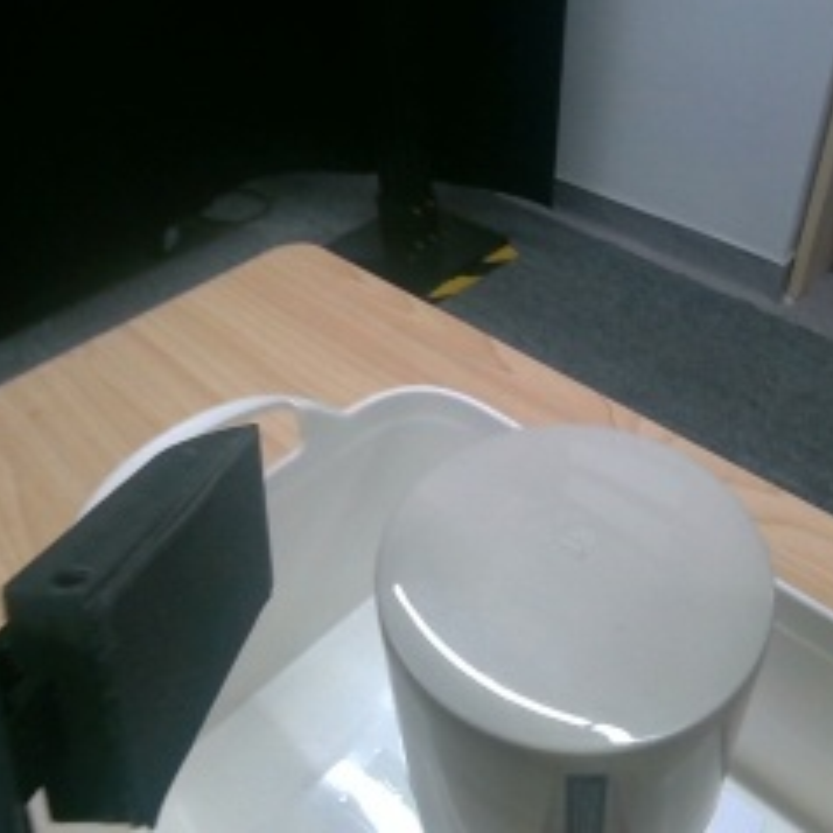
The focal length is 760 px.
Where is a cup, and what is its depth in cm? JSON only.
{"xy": [572, 572], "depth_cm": 10.6}
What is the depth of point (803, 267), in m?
1.428
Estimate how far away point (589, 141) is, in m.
1.613
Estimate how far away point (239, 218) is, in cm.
179.4
